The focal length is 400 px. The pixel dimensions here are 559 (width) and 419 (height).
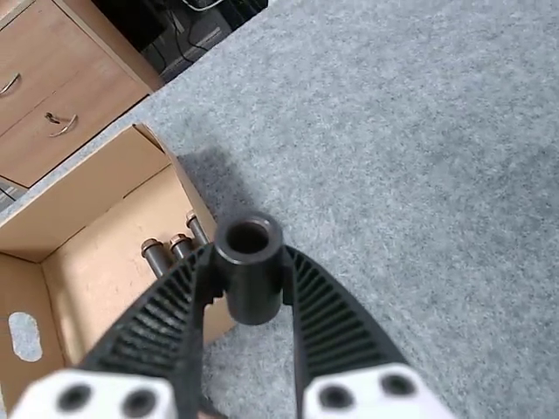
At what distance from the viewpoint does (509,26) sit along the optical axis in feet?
1.025

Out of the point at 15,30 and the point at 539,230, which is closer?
the point at 539,230

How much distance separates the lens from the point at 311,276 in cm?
11.8

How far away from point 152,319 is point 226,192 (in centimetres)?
26.4

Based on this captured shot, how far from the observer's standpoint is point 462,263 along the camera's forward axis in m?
0.267

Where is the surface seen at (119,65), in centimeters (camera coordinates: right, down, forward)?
(-39.9, -36.0, 102.6)

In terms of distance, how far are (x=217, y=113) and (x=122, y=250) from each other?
162mm

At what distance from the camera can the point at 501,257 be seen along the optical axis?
0.260m

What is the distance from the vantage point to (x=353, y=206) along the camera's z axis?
12.14 inches

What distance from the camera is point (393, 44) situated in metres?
0.347

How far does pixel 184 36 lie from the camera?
4.394 ft

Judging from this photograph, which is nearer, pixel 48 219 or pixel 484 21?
pixel 484 21

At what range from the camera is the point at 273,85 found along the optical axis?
38.1cm

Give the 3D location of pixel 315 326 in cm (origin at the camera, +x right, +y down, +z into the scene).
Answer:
(1.0, 3.0, 9.8)

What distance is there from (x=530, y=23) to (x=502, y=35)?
0.022 metres

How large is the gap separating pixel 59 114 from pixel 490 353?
44.34 inches

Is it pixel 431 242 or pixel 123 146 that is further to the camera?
pixel 123 146

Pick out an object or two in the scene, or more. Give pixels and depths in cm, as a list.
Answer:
- cardboard box (88,204): 37.8 cm
